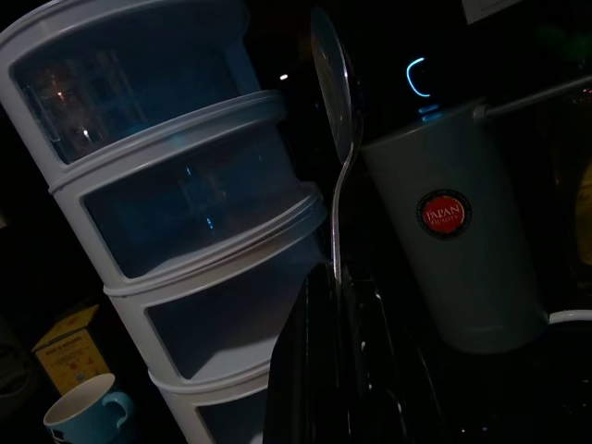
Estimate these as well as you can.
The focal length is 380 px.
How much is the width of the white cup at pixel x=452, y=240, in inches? 4.3 in
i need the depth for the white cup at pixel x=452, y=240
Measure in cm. 34.4 cm
